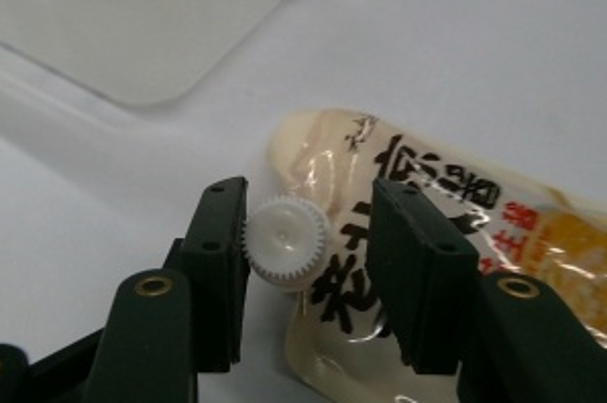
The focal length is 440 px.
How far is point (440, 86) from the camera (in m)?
0.174
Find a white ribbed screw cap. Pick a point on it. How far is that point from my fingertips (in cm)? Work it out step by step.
Where the fingertips would meet: at (305, 225), depth ≈ 11.2 cm
White ribbed screw cap: at (284, 239), depth ≈ 9.5 cm
Ahead = object depth − fingertip depth = 9.5 − 11.2 = -1.7 cm
Right of the fingertips ≈ -0.6 cm
Down from the fingertips ≈ 0.2 cm
Straight-line distance = √(ahead² + right² + down²) = √((-1.7)² + (-0.6)² + 0.2²) = 1.8 cm
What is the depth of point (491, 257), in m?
0.098
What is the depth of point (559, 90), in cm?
17.5
